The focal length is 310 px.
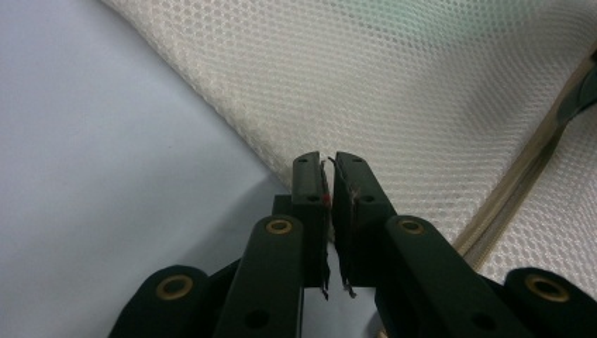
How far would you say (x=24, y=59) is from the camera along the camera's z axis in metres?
0.121

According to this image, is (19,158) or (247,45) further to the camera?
(247,45)

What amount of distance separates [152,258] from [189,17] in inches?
3.94

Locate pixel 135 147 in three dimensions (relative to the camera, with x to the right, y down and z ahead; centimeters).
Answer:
(-6.1, -0.8, 11.4)

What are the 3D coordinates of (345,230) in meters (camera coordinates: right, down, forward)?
(0.012, 0.016, 0.078)

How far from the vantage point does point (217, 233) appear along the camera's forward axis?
106 millimetres

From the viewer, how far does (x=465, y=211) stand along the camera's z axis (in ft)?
0.389

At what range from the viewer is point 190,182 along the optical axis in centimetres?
11.2

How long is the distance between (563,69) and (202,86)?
18.8cm

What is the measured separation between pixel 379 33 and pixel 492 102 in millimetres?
67

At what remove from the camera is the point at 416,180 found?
0.125m

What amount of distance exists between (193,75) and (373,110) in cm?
7.9

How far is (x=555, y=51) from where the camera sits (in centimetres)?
16.8

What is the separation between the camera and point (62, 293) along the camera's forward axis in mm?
91

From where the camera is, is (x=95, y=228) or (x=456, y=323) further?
(x=95, y=228)

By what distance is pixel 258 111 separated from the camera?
0.407 feet

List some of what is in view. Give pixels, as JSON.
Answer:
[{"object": "mesh", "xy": [393, 85]}]

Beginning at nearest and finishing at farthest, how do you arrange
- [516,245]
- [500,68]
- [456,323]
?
1. [456,323]
2. [516,245]
3. [500,68]
